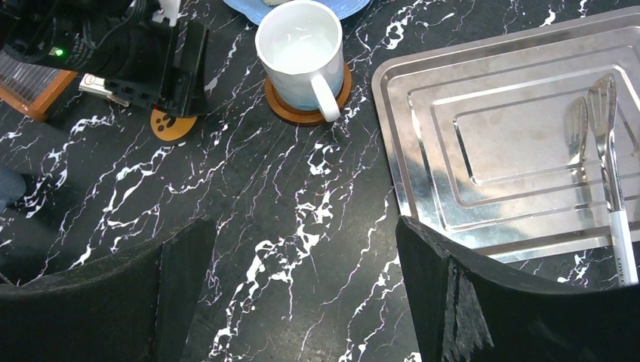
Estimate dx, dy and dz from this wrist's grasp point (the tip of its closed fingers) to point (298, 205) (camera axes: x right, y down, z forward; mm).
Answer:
(-18, 7, 231)

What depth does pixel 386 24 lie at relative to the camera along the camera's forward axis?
1.407ft

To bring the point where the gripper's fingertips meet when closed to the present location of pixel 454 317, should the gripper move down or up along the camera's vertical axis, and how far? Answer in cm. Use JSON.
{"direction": "down", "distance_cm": 1.8}

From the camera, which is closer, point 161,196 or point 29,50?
point 29,50

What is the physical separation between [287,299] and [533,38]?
421mm

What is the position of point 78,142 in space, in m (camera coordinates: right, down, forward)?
(-0.332, -0.057, 0.444)

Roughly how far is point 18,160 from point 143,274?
1.702 feet

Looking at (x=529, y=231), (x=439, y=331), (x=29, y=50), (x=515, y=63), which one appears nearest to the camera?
(x=439, y=331)

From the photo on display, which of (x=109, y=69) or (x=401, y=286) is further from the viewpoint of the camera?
(x=401, y=286)

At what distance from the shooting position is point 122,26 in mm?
265

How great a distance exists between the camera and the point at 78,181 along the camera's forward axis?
1.404 ft

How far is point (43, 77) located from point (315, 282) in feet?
1.608

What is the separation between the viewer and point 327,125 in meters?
0.402

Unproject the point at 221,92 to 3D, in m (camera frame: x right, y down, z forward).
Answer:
(-0.132, -0.122, 0.434)

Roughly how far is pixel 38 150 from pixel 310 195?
0.390 metres

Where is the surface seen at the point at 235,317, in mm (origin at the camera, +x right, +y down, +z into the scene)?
(-94, 146, 357)

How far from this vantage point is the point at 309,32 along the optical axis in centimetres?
33.5

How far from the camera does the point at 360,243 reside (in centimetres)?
36.0

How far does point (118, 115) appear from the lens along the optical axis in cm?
44.6

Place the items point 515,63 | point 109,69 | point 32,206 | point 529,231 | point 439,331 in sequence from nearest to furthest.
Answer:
point 439,331, point 109,69, point 529,231, point 515,63, point 32,206

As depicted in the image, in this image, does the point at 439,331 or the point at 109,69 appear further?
the point at 109,69

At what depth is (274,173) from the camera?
1.295ft

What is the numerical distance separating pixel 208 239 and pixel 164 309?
46 millimetres

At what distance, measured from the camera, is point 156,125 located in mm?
433

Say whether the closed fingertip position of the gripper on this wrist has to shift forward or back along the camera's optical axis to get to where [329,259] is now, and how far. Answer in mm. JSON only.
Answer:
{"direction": "forward", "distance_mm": 211}

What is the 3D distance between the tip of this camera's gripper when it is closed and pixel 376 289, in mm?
228

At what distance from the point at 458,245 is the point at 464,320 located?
0.095 ft
